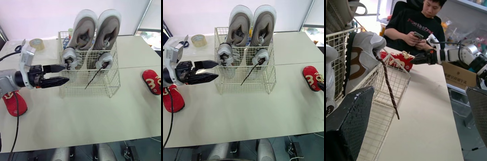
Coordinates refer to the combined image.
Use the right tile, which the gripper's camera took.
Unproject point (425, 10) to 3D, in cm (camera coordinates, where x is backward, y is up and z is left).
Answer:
(-112.5, 60.1, -16.0)

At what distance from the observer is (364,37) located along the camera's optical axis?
0.248 metres

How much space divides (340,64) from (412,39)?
0.818 m

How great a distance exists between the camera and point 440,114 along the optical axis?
416 mm

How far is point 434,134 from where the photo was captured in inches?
13.53

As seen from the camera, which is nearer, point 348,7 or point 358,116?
point 358,116

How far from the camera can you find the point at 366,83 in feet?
0.802

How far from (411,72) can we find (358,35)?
0.367 meters

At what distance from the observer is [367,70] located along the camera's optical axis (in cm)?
25.0

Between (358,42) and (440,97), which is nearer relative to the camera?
(358,42)

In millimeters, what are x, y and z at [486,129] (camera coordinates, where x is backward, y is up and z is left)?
(-74, -28, -46)

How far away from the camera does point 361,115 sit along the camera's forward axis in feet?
0.252

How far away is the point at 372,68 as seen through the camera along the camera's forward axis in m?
0.254

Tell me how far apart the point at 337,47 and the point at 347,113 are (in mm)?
215

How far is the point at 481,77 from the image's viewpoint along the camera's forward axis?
0.469m

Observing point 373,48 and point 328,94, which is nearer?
point 328,94

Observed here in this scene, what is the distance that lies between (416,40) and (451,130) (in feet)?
2.575

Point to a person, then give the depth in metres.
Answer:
(413,23), 1.165 metres
